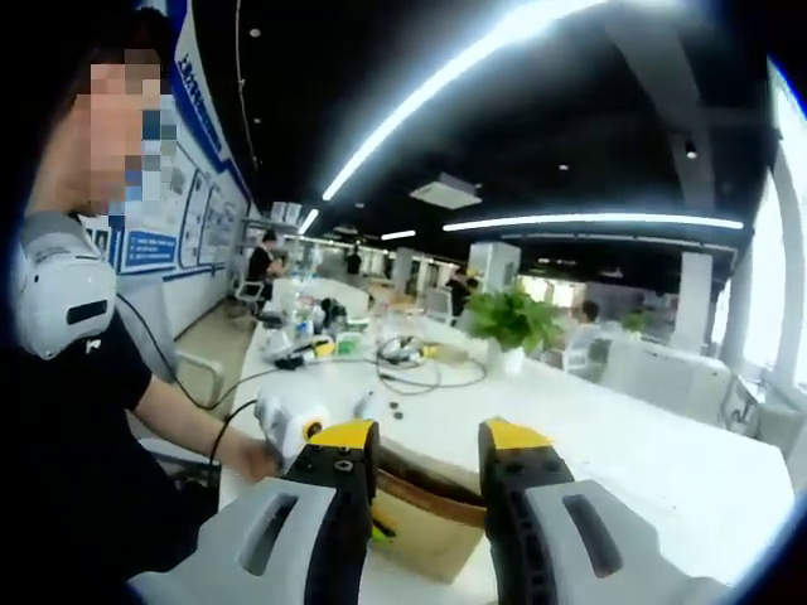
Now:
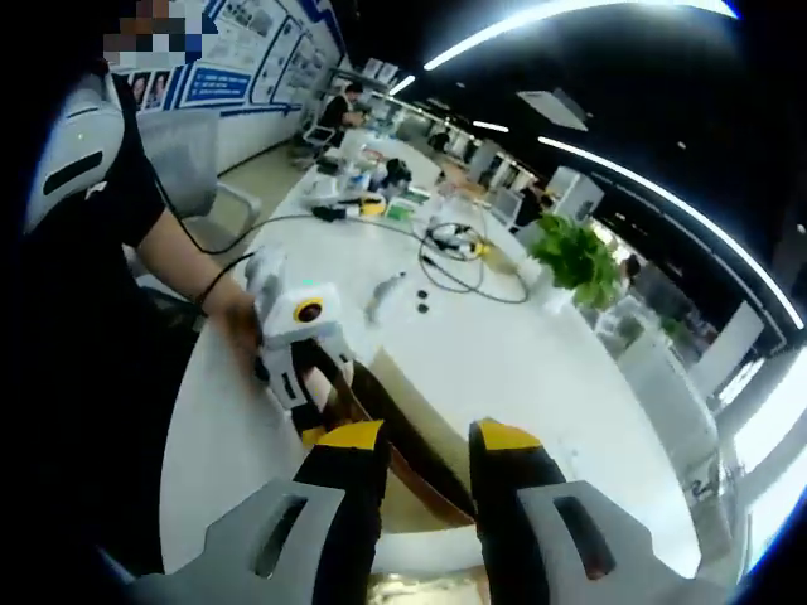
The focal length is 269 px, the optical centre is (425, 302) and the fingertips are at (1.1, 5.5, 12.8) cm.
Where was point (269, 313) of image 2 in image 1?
[284, 438]
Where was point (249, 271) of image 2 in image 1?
[258, 411]
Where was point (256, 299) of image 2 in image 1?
[269, 433]
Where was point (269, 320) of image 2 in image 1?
[285, 444]
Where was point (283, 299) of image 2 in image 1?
[292, 423]
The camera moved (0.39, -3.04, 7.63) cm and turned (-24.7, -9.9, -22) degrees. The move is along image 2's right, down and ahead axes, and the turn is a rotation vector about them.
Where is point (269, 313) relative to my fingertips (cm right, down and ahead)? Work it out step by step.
Same point in image 1: (284, 438)
Lens distortion: too large to triangulate
Estimated depth ≈ 18.6 cm
Right of the camera ≈ -12.3 cm
Down from the camera ≈ 0.9 cm
Offset = (right, down, depth) - fingertips = (-12.3, 0.9, 18.6) - (1.1, 5.5, 12.8) = (-13.4, -4.6, 5.8) cm
Between the fingers? no
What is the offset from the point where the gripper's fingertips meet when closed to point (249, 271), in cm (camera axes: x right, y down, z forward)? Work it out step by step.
Same point in image 1: (258, 411)
Lens distortion: too large to triangulate
Estimated depth ≈ 18.4 cm
Right of the camera ≈ -14.4 cm
Down from the camera ≈ -2.5 cm
Offset = (right, down, depth) - fingertips = (-14.4, -2.5, 18.4) - (1.1, 5.5, 12.8) = (-15.5, -8.0, 5.6) cm
Between the fingers? no
